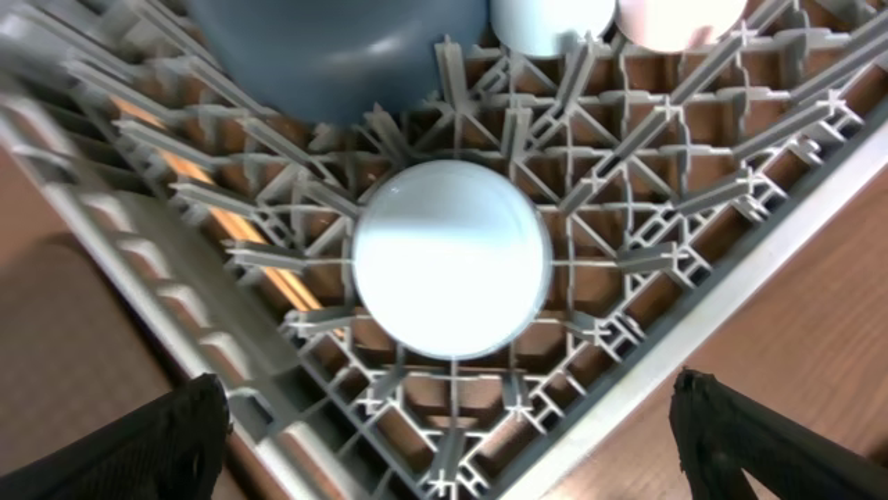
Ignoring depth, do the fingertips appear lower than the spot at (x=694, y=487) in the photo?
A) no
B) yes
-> A
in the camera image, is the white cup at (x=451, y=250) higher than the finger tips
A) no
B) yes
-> B
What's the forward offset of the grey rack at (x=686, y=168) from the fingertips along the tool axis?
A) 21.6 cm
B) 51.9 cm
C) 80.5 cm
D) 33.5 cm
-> A
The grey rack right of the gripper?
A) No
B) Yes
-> B
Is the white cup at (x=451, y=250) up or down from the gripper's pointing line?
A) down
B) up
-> A
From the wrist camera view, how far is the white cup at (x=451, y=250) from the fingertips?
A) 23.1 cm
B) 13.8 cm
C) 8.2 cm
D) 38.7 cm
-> B
